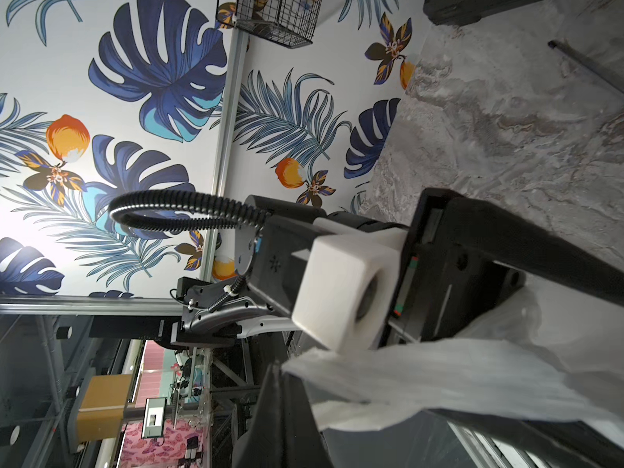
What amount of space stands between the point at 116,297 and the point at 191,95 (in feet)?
1.78

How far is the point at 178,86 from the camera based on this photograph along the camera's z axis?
1.685ft

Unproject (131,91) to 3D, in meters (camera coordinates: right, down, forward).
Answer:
(-0.368, -0.270, 0.492)

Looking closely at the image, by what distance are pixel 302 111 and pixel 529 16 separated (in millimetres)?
403

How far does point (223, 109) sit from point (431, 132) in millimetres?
433

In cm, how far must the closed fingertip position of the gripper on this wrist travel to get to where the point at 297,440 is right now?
3.4

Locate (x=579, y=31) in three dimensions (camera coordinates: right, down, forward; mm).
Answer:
(334, -238, 364)

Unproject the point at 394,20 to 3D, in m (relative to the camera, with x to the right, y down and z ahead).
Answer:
(0.182, -0.451, 0.606)

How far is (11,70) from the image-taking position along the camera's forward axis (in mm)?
418

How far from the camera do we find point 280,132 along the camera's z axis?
0.63 metres

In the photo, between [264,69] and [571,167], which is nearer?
[571,167]

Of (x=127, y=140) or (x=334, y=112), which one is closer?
(x=127, y=140)

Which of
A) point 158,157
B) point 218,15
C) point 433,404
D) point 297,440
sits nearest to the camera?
point 297,440

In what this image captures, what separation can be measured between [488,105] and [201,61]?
0.53 m

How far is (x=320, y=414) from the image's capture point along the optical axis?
0.11 m

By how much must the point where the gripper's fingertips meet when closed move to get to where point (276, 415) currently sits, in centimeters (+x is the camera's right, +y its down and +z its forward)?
(0.0, -0.4, -2.6)

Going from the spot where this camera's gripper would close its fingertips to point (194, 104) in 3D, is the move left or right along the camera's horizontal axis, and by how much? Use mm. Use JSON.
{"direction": "left", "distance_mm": 246}

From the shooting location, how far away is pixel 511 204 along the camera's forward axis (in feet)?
1.36

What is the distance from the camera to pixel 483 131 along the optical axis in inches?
18.12

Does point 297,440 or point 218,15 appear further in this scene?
point 218,15

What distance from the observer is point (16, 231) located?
20.66 inches

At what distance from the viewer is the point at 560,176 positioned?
14.49 inches

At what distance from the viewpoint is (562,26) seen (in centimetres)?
38.0

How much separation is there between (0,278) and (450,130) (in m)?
1.04

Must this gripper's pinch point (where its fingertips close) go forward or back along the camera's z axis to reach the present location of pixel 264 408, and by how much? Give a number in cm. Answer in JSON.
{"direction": "back", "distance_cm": 2.4}

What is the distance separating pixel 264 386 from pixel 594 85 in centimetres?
48.7

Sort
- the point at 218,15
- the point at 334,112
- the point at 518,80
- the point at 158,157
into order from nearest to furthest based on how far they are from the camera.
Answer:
the point at 518,80 < the point at 218,15 < the point at 158,157 < the point at 334,112
